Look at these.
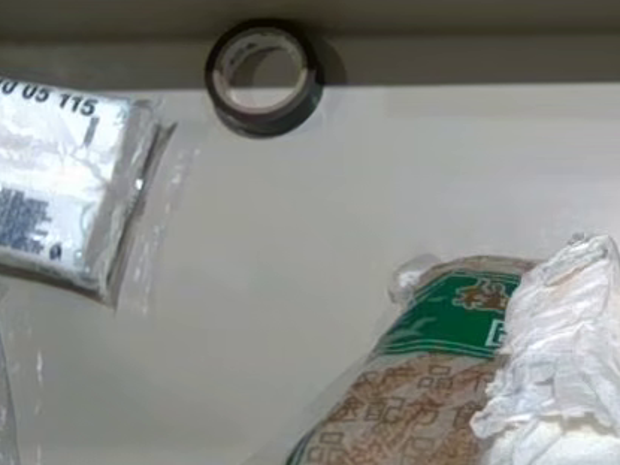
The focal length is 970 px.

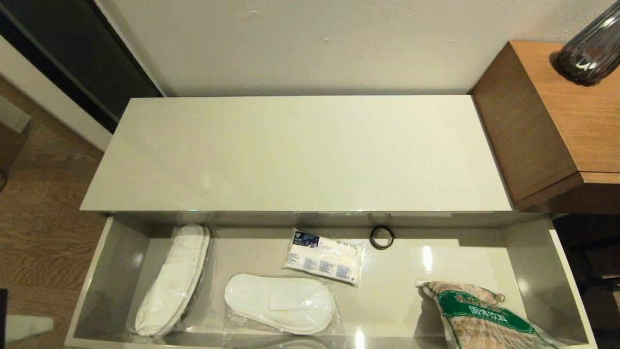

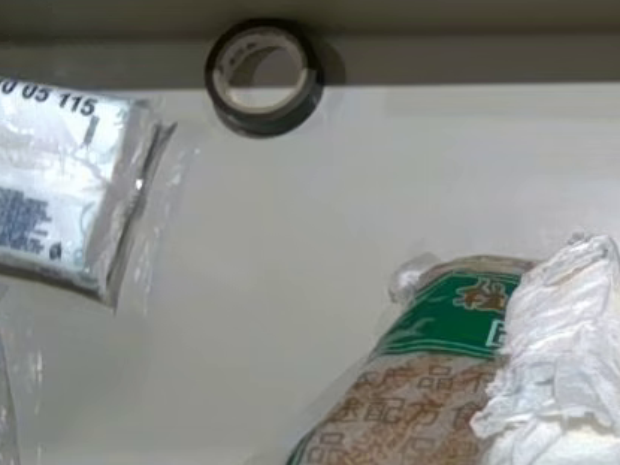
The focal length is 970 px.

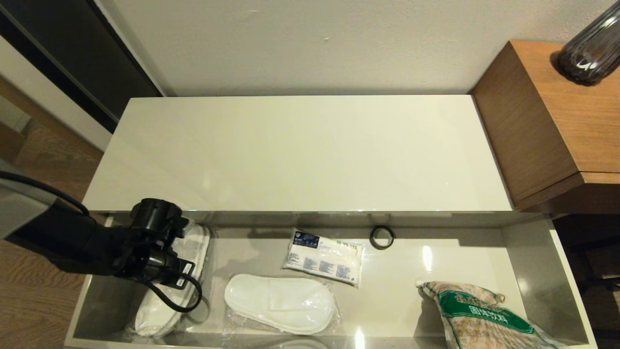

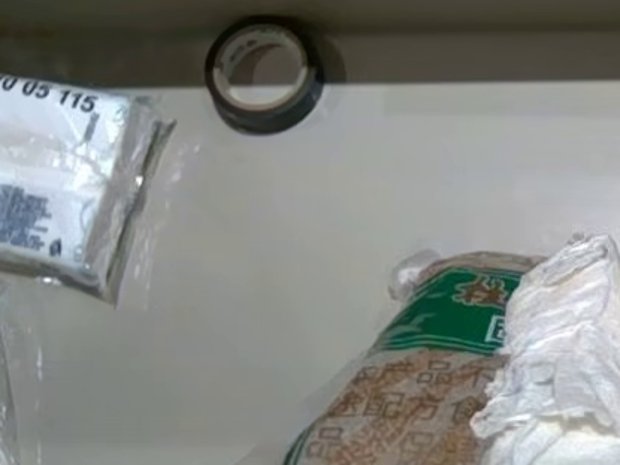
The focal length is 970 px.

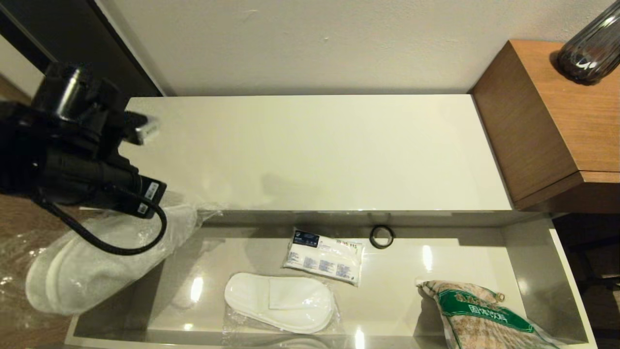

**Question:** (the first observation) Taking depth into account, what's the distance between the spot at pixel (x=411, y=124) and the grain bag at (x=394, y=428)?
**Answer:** ~246 mm

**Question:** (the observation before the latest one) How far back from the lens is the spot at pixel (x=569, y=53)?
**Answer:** Close to 527 mm.

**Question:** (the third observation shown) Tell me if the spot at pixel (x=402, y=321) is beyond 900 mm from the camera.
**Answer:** No

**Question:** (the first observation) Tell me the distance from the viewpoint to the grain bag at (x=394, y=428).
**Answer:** Its depth is about 332 mm.

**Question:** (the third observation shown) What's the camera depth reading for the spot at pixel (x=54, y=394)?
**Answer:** Somewhere near 549 mm.

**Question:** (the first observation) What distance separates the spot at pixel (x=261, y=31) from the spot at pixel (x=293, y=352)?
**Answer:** It comes to 177 mm.

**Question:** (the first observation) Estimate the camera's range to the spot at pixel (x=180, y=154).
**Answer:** That's 572 mm.

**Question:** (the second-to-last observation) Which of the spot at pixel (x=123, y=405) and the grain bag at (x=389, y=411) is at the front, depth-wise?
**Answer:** The grain bag at (x=389, y=411) is closest.

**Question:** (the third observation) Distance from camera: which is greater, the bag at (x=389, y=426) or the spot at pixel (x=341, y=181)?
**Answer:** The farther one is the spot at pixel (x=341, y=181).

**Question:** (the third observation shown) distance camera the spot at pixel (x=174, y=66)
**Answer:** About 590 mm.

